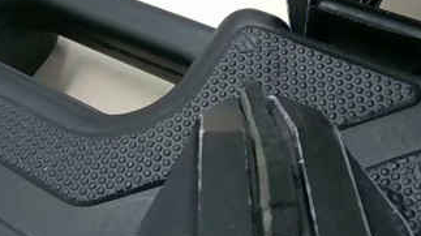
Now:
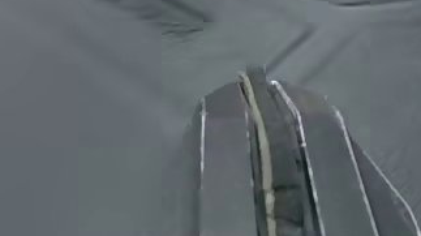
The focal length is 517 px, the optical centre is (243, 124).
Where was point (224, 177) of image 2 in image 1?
moved
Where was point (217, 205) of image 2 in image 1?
moved
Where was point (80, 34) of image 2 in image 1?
out of view
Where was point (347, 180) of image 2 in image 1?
on the gripper
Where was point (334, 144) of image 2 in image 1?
on the gripper
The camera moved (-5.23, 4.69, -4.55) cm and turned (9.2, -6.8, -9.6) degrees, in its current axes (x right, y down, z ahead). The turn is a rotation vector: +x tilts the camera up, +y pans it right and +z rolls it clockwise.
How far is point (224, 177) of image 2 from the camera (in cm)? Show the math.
Same point in image 1: it moved, so can't triangulate
Depth by eye ≈ 6.3 cm
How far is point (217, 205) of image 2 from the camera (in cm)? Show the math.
Same point in image 1: it moved, so can't triangulate
Depth by eye ≈ 6.0 cm
